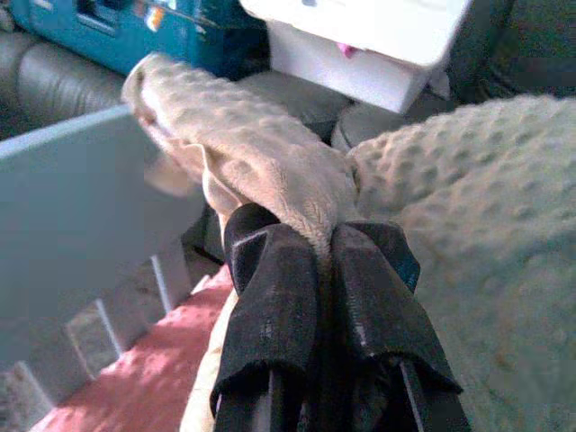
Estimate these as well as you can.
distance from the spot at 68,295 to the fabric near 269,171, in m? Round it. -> 0.35
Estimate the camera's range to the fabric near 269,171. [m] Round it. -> 0.11
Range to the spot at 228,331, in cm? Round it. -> 6
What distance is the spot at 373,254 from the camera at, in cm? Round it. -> 8
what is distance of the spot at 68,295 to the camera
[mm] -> 361
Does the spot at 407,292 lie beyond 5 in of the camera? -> no
